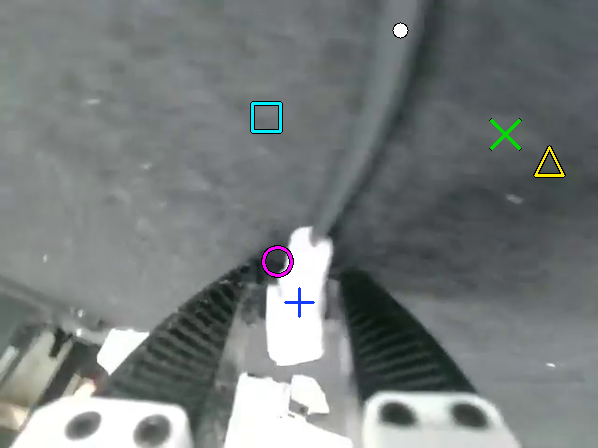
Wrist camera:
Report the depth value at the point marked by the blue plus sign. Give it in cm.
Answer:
11.7
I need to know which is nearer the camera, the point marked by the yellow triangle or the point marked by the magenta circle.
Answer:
point marked by the yellow triangle
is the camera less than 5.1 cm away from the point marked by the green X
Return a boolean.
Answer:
False
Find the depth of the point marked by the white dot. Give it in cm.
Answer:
6.3
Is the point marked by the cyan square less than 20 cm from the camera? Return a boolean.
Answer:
True
